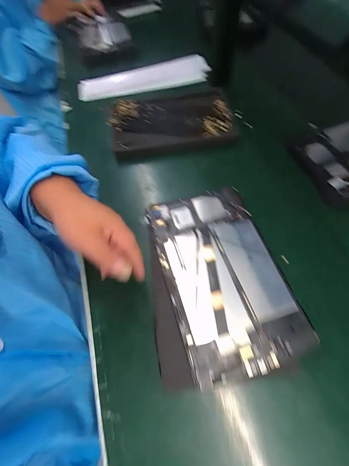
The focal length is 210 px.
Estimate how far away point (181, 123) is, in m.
0.423
